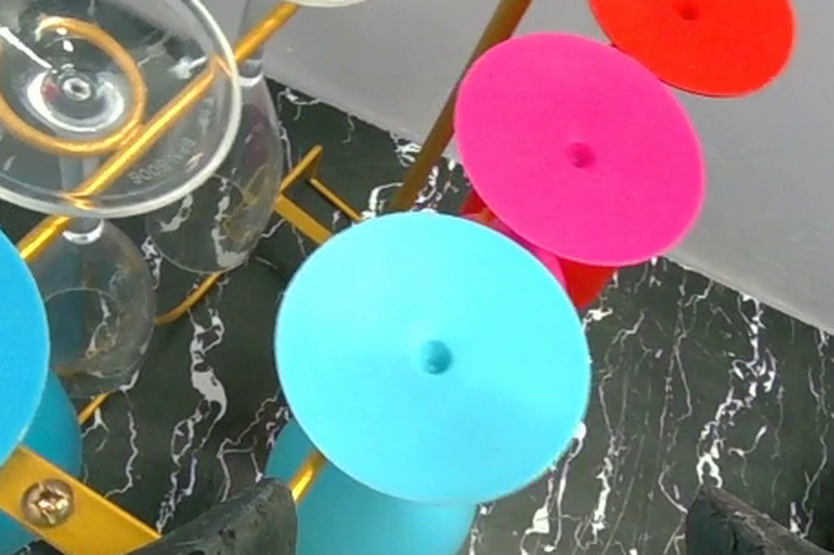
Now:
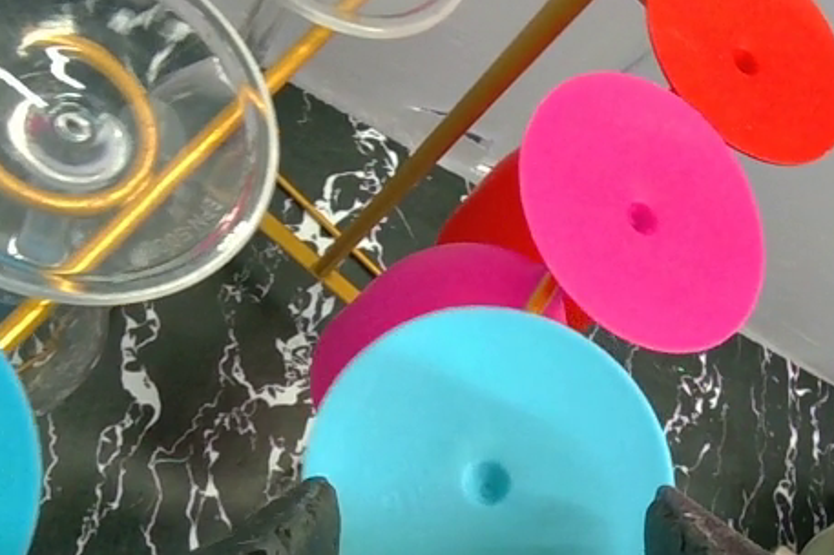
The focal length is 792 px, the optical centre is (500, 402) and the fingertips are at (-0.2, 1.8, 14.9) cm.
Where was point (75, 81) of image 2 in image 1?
[79, 54]
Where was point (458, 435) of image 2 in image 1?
[403, 318]
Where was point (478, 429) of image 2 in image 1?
[421, 314]
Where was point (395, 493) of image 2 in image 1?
[349, 363]
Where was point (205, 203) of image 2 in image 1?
[183, 144]
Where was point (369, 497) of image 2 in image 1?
[326, 376]
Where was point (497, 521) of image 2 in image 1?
[445, 387]
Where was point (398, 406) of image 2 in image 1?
[347, 294]
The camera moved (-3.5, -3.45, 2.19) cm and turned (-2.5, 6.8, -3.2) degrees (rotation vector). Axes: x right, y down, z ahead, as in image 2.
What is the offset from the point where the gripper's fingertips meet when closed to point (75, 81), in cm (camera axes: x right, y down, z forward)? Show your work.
Same point in image 1: (79, 54)
Lens distortion: small
With the camera's turn undone = (79, 54) rotated by (2.5, -6.8, 3.2) degrees = (-38, -44)
Disparity in y = -44 - 81 = -125 px
Pixels from centre = -44 - 402 = -446 px
Depth = (focal length * move down - pixels from centre * move ahead) / disparity = (792 * (-3.45) - (-446) * 2.19) / (-125) = (-2732.4 - (-976.74)) / (-125) = -1755.66 / (-125) = 14.0 cm
Right of the camera ≈ -7.6 cm
Down from the camera ≈ -5.8 cm
Offset = (right, down, depth) - fingertips = (-7.6, -5.8, 14.0) - (-0.2, 1.8, 14.9) = (-7.4, -7.6, -0.9) cm
If I closed now, would that point be between the fingertips? no
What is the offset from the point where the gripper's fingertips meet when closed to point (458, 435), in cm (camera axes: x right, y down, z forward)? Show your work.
Same point in image 1: (403, 318)
Lens distortion: small
With the camera's turn undone = (403, 318) rotated by (2.5, -6.8, 3.2) degrees = (311, 273)
Disparity in y = 273 - 435 = -162 px
Pixels from centre = 273 - 402 = -129 px
Depth = (focal length * move down - pixels from centre * move ahead) / disparity = (792 * (-3.45) - (-129) * 2.19) / (-162) = (-2732.4 - (-282.51)) / (-162) = -2449.89 / (-162) = 15.1 cm
Right of the camera = (x - centre x) * depth / focal length = (458 - 500) * 15.1 / 792 = -0.8 cm
Down from the camera = (y - centre y) * depth / focal length = (435 - 402) * 15.1 / 792 = 0.6 cm
Offset = (right, down, depth) - fingertips = (-0.8, 0.6, 15.1) - (-0.2, 1.8, 14.9) = (-0.6, -1.2, 0.2) cm
If I closed now, would that point be between the fingertips? maybe
